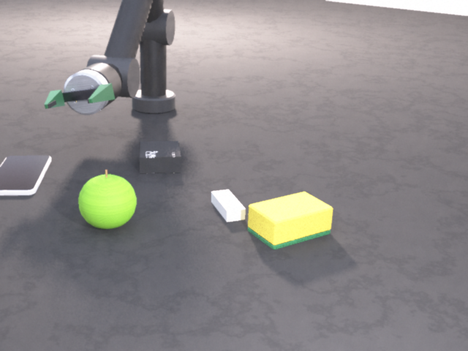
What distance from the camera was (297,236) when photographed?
809 mm

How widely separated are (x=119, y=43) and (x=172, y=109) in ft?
0.831

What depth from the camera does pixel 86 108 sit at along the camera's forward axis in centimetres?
101.6

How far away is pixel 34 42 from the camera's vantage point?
212.7 centimetres

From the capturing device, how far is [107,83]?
99.1cm

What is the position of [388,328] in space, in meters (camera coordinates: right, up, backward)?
(0.163, -0.161, -0.645)

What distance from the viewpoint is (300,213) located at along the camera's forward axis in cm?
80.6

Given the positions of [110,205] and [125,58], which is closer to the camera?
[110,205]

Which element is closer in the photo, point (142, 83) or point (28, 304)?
point (28, 304)

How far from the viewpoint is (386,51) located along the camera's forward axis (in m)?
2.189

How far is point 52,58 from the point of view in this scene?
6.178 feet

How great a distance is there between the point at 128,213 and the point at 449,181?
55.5 centimetres

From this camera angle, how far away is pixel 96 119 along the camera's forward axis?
4.275 feet

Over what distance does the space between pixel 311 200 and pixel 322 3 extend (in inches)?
118.41

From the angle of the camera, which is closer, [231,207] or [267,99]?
[231,207]

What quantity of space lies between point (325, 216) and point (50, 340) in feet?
1.280

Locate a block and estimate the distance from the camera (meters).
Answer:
[228, 205], 0.878 meters

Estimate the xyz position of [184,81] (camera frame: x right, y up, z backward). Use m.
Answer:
(-0.133, 0.254, -1.655)
